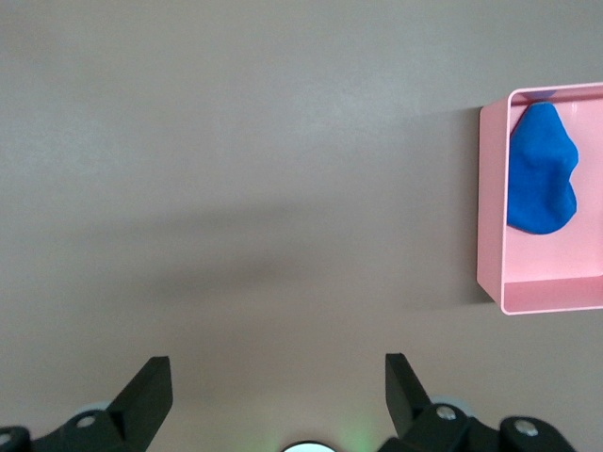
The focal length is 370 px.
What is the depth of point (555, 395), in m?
0.68
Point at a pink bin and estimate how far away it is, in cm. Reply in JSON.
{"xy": [551, 272], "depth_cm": 62.7}
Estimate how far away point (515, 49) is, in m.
0.56
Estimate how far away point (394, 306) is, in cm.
64.7
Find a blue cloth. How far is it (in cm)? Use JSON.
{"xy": [543, 154], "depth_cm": 53.1}
